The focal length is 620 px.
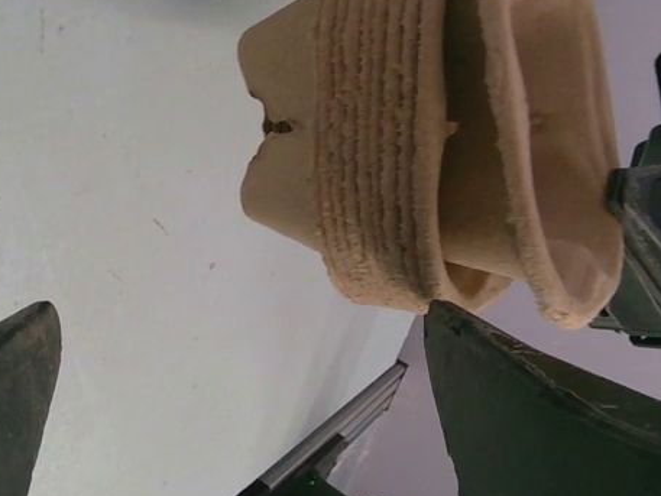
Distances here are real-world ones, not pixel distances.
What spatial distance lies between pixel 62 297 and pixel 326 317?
0.307 m

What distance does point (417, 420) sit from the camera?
3.096 feet

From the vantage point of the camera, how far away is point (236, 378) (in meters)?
0.407

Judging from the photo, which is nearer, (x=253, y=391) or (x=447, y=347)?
(x=447, y=347)

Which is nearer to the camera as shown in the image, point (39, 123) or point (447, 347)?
point (447, 347)

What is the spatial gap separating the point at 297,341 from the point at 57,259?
0.284m

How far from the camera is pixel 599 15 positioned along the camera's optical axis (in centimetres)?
75.2

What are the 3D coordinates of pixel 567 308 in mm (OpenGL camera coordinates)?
(57, -15, -160)

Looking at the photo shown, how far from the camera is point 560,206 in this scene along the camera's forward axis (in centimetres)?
19.9

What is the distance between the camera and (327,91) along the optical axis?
15.2 centimetres

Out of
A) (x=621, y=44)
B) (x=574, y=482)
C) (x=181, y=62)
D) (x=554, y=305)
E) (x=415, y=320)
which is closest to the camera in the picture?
(x=574, y=482)

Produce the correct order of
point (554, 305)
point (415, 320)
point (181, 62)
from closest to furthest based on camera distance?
point (554, 305)
point (181, 62)
point (415, 320)

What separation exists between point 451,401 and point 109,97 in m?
0.148

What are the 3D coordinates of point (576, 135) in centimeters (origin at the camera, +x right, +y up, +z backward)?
(7.3, 3.4, -19.8)

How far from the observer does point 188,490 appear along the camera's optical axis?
0.428 metres

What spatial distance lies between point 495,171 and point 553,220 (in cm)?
5.7

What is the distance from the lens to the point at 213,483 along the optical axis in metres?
0.462

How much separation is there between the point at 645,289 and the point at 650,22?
61.4 centimetres

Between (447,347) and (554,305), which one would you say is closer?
(447,347)

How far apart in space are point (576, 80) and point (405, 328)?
639mm

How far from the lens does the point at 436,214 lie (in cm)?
14.8

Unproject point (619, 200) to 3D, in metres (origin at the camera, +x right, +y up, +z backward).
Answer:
(0.088, 0.015, -0.203)

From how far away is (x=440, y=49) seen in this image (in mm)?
143
